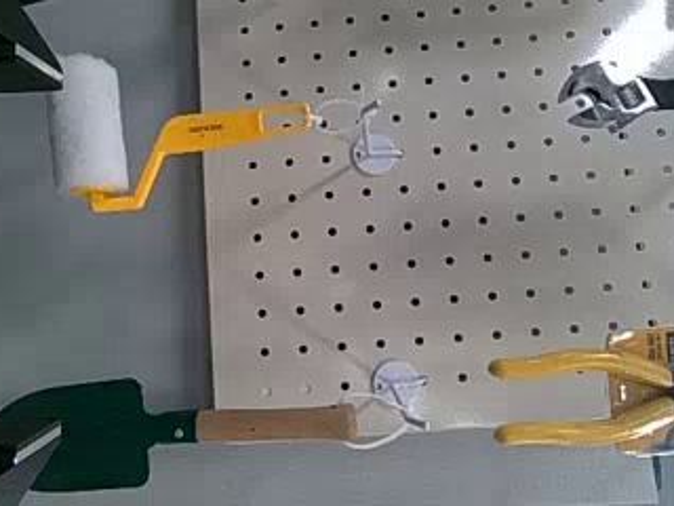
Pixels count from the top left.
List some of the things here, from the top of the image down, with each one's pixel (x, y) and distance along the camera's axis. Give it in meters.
yellow paint roller: [87, 140]; 0.258 m
white adhesive hook: [375, 154]; 0.356 m

